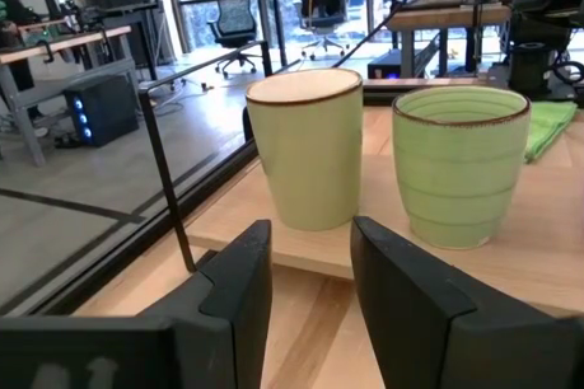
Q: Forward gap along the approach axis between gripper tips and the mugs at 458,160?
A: 150 millimetres
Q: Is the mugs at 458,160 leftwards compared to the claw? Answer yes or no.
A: no
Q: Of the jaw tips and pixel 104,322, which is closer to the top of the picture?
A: the jaw tips
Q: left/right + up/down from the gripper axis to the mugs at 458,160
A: right by 108 millimetres, down by 31 millimetres
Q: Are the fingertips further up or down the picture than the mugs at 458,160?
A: down
